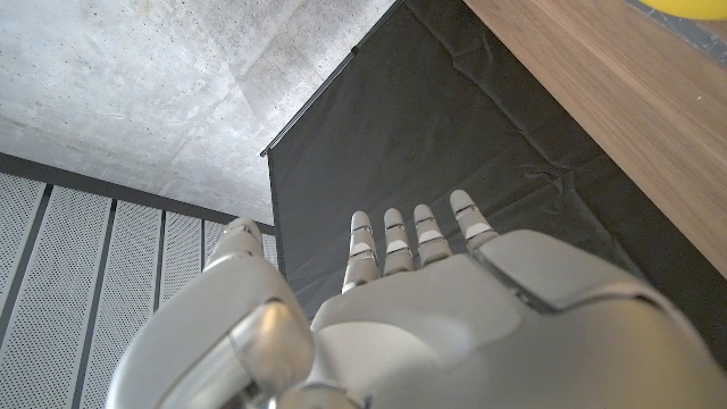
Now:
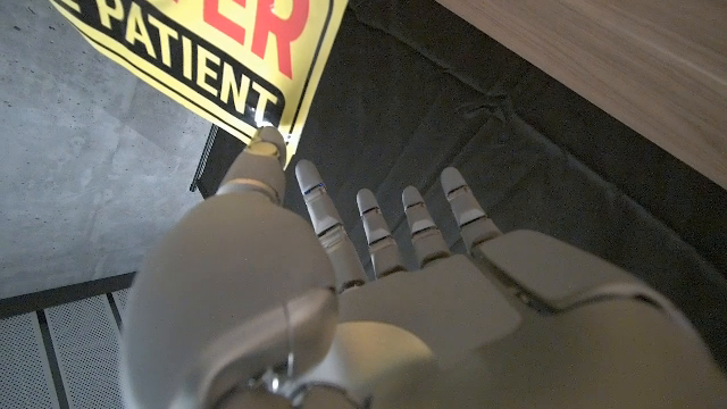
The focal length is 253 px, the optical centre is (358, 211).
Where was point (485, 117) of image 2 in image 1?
[544, 182]
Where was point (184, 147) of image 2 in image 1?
[270, 119]
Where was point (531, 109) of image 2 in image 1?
[591, 190]
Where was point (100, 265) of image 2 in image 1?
[168, 185]
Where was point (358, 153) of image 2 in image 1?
[415, 174]
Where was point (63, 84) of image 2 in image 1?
[211, 38]
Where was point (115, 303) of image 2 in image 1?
[165, 221]
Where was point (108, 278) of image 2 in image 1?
[168, 199]
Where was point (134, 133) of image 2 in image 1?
[240, 93]
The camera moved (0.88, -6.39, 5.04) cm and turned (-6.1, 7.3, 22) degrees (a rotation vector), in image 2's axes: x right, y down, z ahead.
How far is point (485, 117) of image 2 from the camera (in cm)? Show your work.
In image 1: (544, 182)
Lens distortion: small, but non-square pixels can throw off triangulation
Estimated depth ≈ 45.5 cm
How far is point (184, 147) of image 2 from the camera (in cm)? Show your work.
In image 1: (270, 119)
Lens distortion: small, but non-square pixels can throw off triangulation
Estimated depth ≈ 99.8 cm
